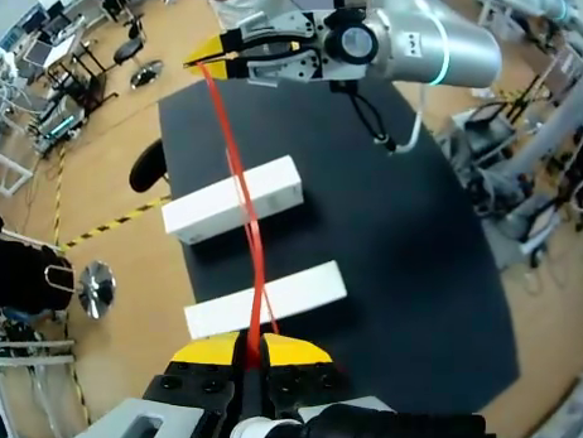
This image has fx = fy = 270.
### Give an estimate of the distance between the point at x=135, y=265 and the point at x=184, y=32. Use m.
about 2.39 meters

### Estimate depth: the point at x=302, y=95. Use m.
about 0.69 meters

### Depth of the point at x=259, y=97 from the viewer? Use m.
about 0.70 meters

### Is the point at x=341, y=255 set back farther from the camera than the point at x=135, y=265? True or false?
false

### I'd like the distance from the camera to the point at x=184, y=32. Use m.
about 2.14 meters

